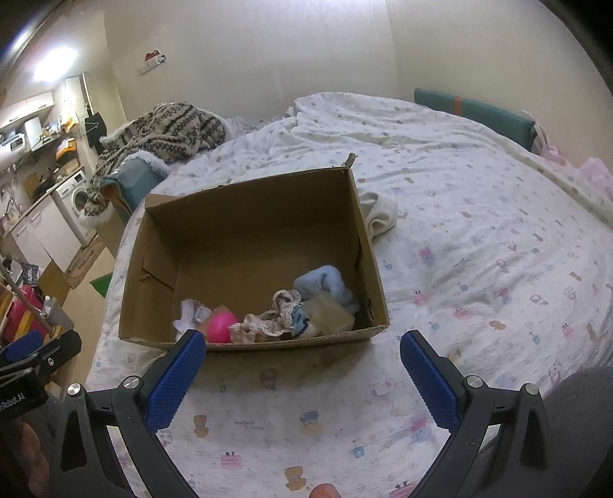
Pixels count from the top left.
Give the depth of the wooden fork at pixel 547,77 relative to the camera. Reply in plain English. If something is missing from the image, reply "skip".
skip
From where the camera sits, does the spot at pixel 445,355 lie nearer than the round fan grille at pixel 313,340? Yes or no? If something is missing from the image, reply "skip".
skip
As seen in the photo, which lies farther from the camera: the spot at pixel 179,424 or the white folded cloth at pixel 379,215? Reply in plain English. If something is missing from the image, reply "skip".
Between the white folded cloth at pixel 379,215 and the spot at pixel 179,424, the one that lies farther from the camera is the white folded cloth at pixel 379,215.
What depth would a depth sensor at the camera report for the open cardboard box at pixel 245,199? Reply in plain English. If something is missing from the image, reply "skip".
The depth of the open cardboard box at pixel 245,199 is 28.4 centimetres.
Distance of the white cartoon-print sheet at pixel 479,268 from the lens? Reply in plain English. If something is missing from the image, reply "skip".
Relative to the camera, the white cartoon-print sheet at pixel 479,268 sits at a depth of 27.6 centimetres.
Less than 60 centimetres between the lens and the light blue cloth? Yes or no? If something is missing from the image, reply "skip".
yes
